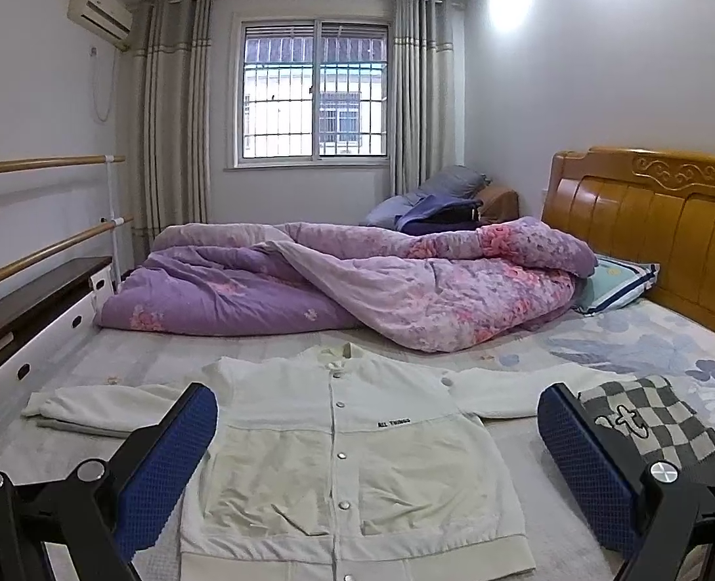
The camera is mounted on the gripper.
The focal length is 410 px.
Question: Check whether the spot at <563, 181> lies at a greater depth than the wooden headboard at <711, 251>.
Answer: Yes

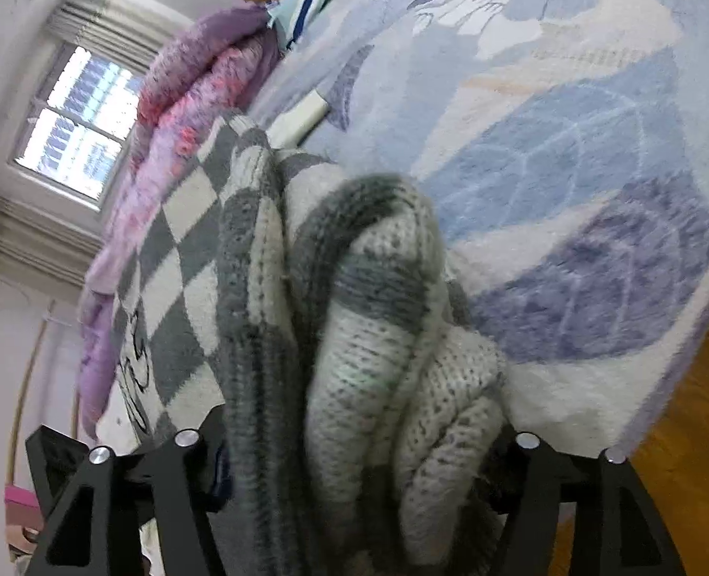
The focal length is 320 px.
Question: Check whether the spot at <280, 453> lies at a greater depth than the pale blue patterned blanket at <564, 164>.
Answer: No

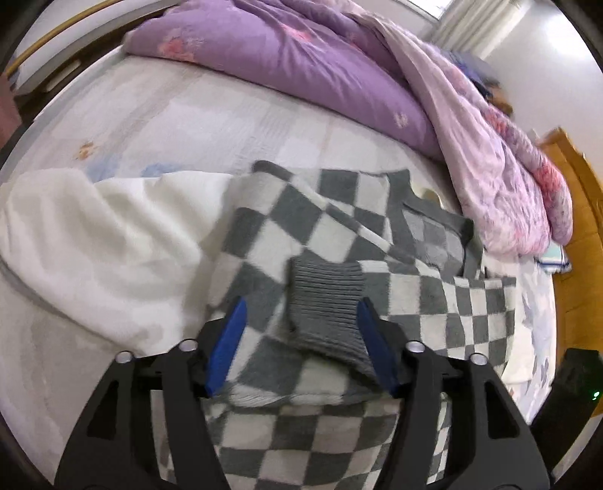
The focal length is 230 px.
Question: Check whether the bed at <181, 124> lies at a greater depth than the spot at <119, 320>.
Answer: Yes

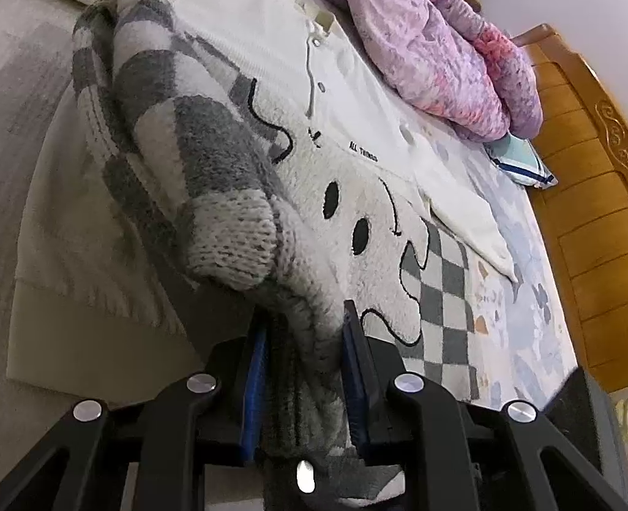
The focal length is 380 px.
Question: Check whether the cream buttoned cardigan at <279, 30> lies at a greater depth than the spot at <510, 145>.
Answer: No

